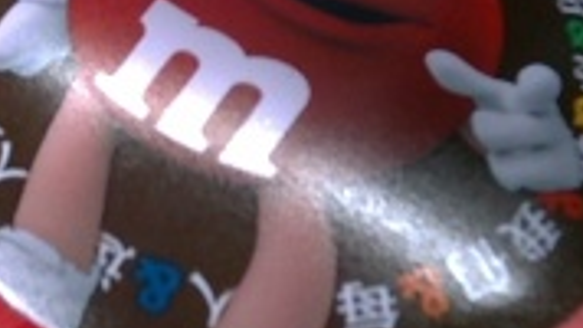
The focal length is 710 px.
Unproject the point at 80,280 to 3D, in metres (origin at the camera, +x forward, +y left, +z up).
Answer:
(0.054, 0.016, -0.009)

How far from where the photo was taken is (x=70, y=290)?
53 millimetres

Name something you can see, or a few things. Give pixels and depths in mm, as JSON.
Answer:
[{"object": "round red-lidded candy tub", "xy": [276, 149], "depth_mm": 62}]

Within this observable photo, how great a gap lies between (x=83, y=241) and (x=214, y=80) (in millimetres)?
19

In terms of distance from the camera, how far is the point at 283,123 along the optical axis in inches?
2.48

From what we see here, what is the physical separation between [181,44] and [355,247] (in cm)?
2.4

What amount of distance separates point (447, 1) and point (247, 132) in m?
0.025

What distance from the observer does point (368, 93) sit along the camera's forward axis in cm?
6.6

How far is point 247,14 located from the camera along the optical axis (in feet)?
0.221

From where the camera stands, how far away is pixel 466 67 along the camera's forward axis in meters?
0.069

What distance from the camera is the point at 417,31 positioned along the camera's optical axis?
0.231 feet

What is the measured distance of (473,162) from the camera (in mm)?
65

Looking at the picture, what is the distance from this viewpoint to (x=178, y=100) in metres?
0.062

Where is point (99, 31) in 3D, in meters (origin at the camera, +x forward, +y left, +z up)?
(0.064, 0.018, 0.012)

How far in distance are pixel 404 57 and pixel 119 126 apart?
27 millimetres
